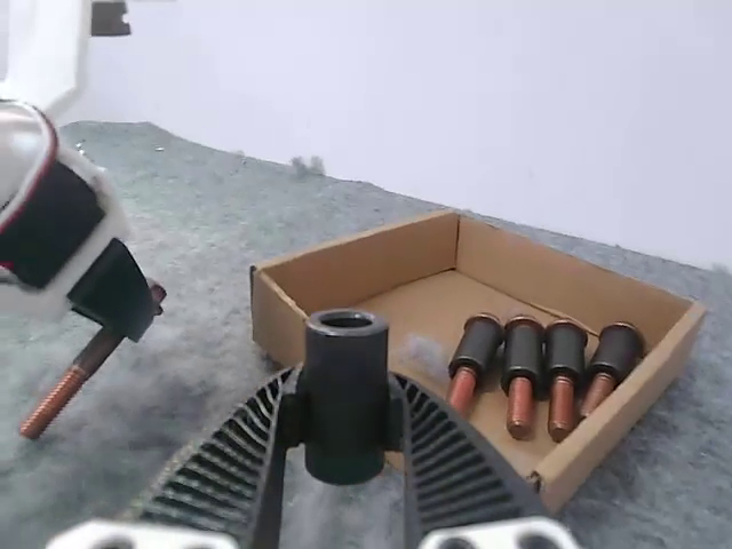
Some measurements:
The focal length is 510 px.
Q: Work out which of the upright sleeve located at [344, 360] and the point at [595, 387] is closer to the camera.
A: The upright sleeve located at [344, 360]
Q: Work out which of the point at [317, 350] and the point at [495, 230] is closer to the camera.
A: The point at [317, 350]
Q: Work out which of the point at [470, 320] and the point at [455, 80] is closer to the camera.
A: The point at [470, 320]
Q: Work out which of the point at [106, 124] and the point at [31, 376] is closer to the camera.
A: The point at [31, 376]
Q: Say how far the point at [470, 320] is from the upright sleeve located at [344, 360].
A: Roughly 155 mm
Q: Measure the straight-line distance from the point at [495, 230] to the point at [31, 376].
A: Roughly 243 mm
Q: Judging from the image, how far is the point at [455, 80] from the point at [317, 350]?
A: Roughly 361 mm
